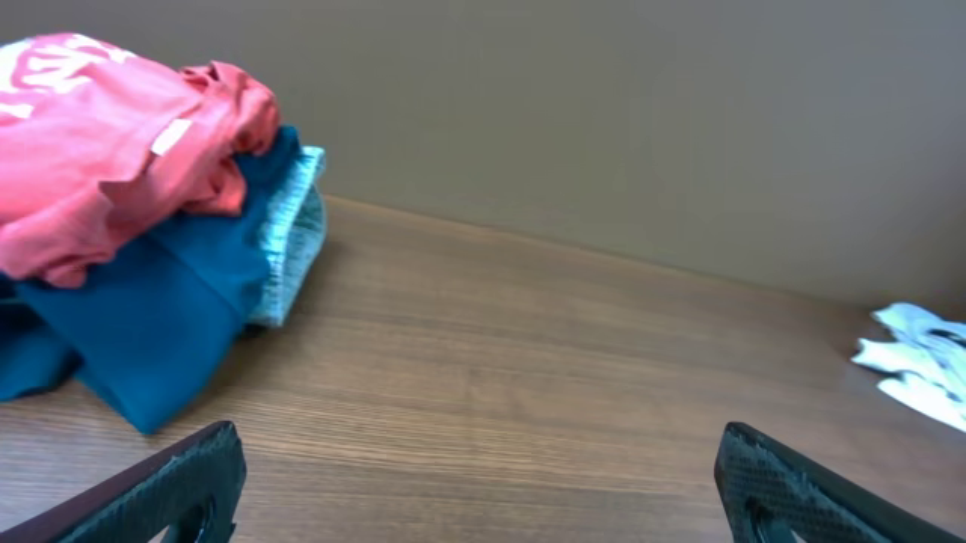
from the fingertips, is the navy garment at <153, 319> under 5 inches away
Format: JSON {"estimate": false}
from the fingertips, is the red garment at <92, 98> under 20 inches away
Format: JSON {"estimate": true}
